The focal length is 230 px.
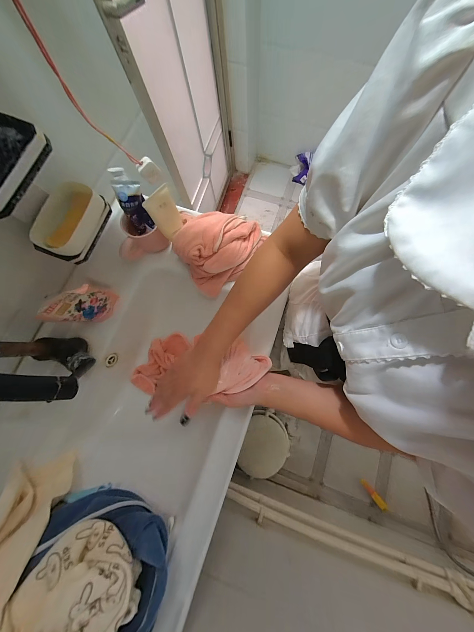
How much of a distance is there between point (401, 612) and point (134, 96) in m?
1.453

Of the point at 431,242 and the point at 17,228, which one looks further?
the point at 17,228

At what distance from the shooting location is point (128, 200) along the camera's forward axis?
438mm

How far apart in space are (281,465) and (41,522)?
873mm

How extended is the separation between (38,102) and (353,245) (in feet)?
1.675

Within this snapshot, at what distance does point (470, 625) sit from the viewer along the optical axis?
2.066 ft

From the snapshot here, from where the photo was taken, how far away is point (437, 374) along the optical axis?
0.573 feet

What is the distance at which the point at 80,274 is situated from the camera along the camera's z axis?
50.7 cm

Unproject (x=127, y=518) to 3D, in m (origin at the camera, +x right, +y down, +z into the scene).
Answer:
(-0.178, 0.329, 0.404)

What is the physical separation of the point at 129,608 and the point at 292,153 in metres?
1.708

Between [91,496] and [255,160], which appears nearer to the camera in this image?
[91,496]

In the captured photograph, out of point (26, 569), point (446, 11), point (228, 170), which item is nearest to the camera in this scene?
point (446, 11)

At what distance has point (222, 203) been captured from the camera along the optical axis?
1.342 m

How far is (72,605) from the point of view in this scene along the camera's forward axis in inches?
11.96

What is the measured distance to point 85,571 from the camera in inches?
12.49

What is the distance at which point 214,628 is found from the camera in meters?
0.494

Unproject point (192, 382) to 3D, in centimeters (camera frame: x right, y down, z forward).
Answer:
(-6.8, 10.3, 37.2)

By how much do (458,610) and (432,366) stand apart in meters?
1.042

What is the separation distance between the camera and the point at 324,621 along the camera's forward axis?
0.569m

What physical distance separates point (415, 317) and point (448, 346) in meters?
0.028

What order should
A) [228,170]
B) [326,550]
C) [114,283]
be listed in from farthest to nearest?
[228,170], [326,550], [114,283]

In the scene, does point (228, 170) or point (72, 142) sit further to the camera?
point (228, 170)

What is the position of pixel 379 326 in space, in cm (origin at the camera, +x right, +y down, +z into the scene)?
(13.1, 0.8, 20.0)
